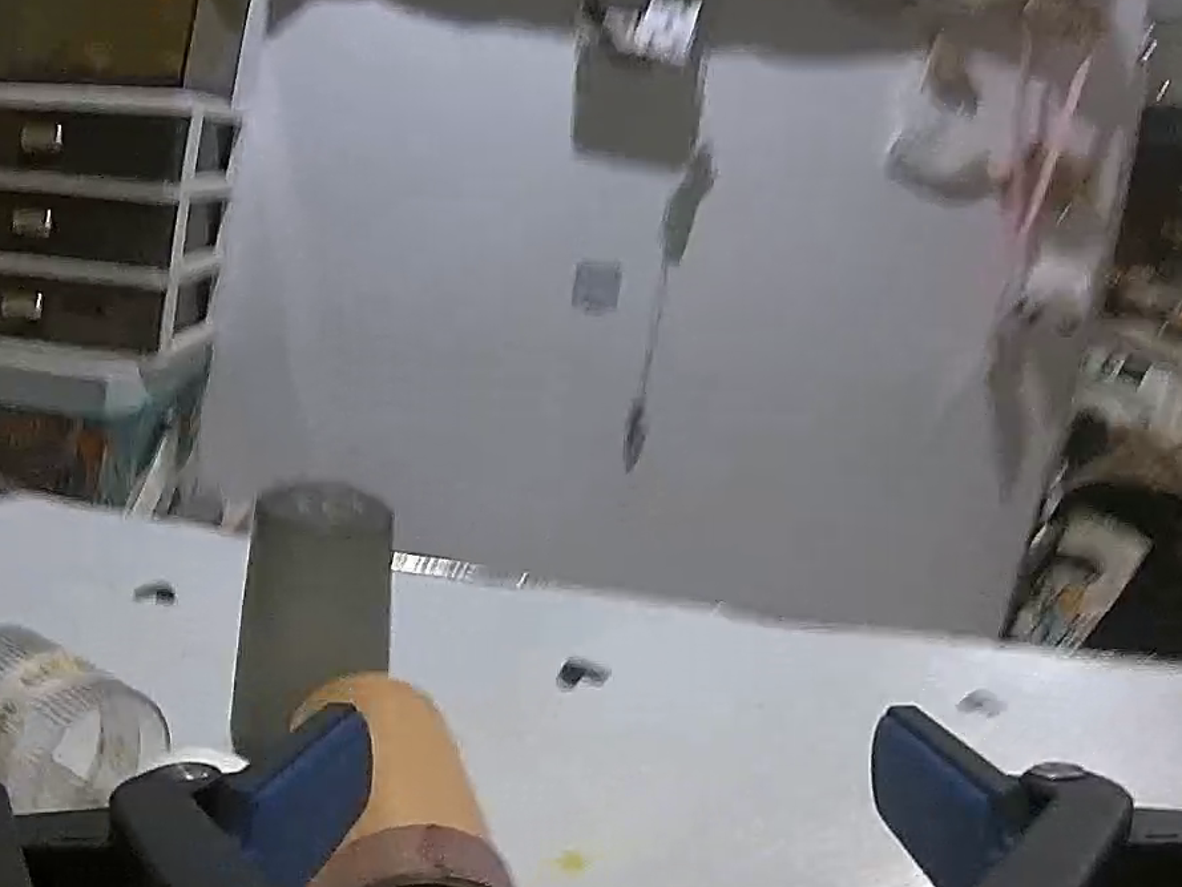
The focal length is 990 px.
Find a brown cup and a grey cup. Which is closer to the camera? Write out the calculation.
Brown cup: pixel (414, 831), depth ≈ 28.0 cm
Grey cup: pixel (314, 605), depth ≈ 38.9 cm
Compare the depths: 28.0 < 38.9
Closer: brown cup
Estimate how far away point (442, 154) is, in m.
1.097
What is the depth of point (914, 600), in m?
1.296
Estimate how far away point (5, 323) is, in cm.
89.8
